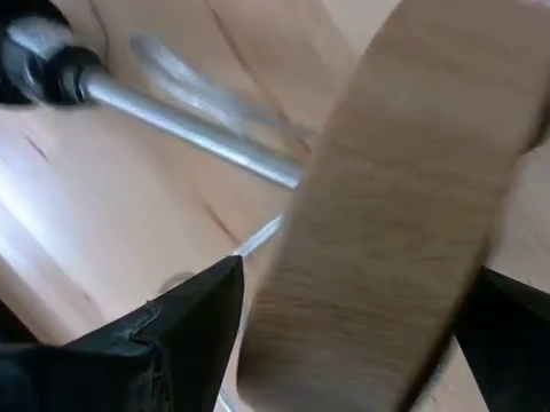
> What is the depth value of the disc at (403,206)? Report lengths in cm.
6.6 centimeters
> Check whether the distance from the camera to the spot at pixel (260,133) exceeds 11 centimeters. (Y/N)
Y
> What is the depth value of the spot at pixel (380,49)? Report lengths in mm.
69 millimeters
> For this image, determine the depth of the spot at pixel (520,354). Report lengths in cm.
6.9 centimeters
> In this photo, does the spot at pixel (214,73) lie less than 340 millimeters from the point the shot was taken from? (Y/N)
Y
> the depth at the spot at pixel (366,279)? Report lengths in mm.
67 millimeters
